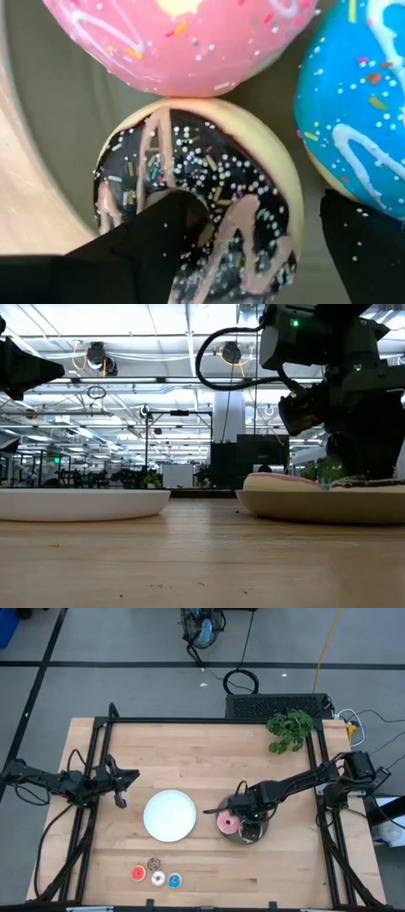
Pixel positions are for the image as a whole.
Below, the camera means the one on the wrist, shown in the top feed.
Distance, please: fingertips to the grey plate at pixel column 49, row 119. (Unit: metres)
0.106 metres
